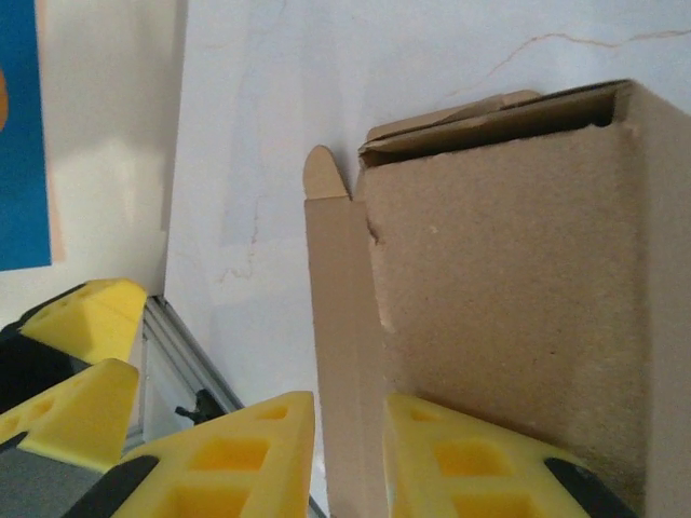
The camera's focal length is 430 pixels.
Input: Length of the straight line joining point column 581, row 369 and point column 191, row 157? (in cm) A rough figure will do.
Output: 51 cm
Input: Length of the straight line joining point column 275, row 72 and point column 502, row 427? (in cm) A rough figure will do.
Output: 36 cm
Input: Length of the straight line joining point column 328, row 291 and point column 228, row 123? (in cm) A rough figure will do.
Output: 22 cm
